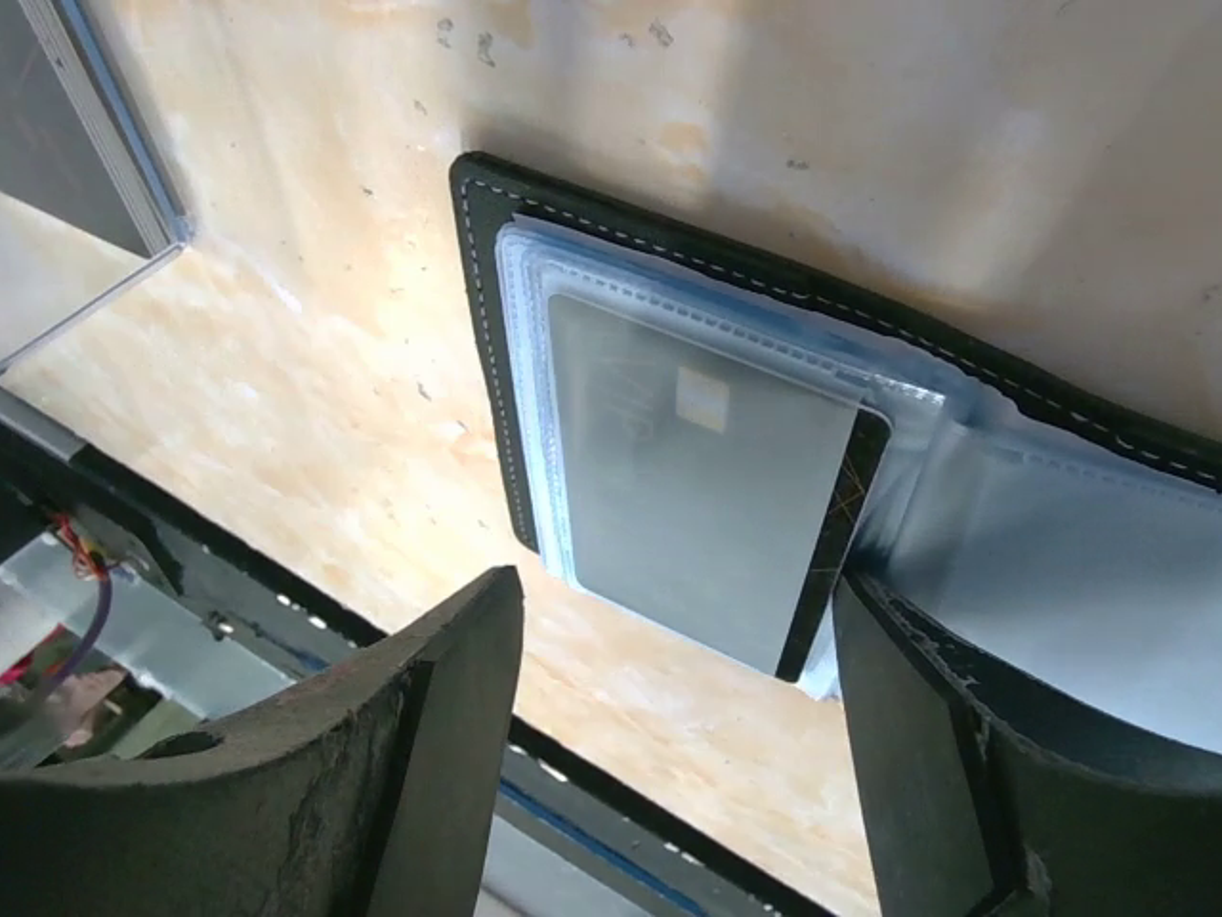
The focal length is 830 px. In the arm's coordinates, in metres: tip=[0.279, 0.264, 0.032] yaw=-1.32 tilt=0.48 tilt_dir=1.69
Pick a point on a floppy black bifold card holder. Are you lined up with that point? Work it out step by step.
Floppy black bifold card holder: pixel (499, 190)
Spot straight below the gripper: (693, 552)
Offset right in the picture: about -0.035 m
Offset up in the picture: about 0.063 m
Picture right, in the arm's axes = (cos(yaw), sin(yaw)) = (cos(-1.32), sin(-1.32)) = (0.248, -0.969)
Picture up, in the arm's axes = (-sin(yaw), cos(yaw)) = (0.969, 0.248)
Move = offset right * picture right + offset up * picture up = -0.035 * (0.248, -0.969) + 0.063 * (0.969, 0.248) = (0.052, 0.050) m
Goal = tip + move = (0.279, 0.264) + (0.052, 0.050) = (0.331, 0.314) m
Distance to move = sqrt(0.052^2 + 0.050^2) = 0.072 m
Lined up (within 0.02 m)? 0.072 >= 0.02, so no
